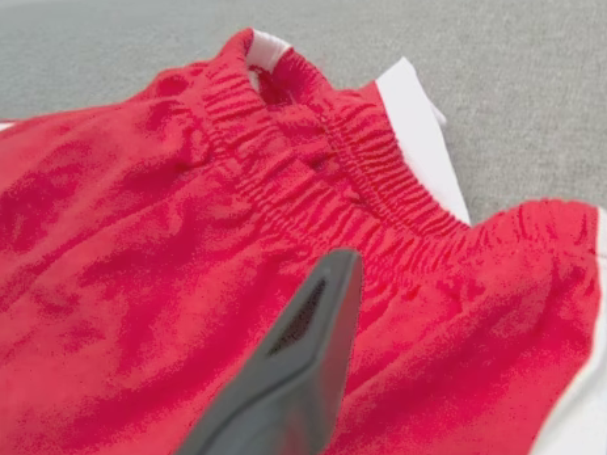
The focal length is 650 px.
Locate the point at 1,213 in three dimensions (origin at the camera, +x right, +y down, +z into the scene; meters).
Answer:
(-0.079, -0.004, 0.202)

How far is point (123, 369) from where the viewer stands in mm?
165

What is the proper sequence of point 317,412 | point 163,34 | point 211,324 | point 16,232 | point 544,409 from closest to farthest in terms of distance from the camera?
1. point 317,412
2. point 544,409
3. point 211,324
4. point 16,232
5. point 163,34

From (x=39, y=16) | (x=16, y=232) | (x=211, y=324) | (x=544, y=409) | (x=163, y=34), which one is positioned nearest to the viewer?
(x=544, y=409)

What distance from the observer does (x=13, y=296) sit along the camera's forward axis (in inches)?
7.33

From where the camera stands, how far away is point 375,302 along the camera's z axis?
15.1cm

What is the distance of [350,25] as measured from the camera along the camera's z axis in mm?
323

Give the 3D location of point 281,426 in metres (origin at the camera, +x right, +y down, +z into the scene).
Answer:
(-0.002, 0.024, 0.079)

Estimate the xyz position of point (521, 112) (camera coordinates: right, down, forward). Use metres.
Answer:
(0.075, -0.042, 0.219)

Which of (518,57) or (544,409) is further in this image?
(518,57)

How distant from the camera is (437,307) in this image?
14.2 cm

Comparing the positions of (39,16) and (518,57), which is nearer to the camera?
(518,57)

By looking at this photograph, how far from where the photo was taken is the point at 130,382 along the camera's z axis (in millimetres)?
163

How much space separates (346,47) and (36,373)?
0.193m

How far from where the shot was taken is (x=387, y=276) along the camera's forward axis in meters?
0.159

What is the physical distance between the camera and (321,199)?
17.7cm

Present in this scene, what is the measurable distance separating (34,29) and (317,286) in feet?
1.440

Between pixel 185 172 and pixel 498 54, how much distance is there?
0.139 metres

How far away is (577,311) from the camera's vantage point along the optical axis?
12.7 cm

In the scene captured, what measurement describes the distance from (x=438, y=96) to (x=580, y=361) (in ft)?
0.479

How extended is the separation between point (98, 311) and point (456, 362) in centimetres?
9.2

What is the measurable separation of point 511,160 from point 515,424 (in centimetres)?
10.4

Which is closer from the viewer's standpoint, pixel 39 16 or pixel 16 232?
pixel 16 232
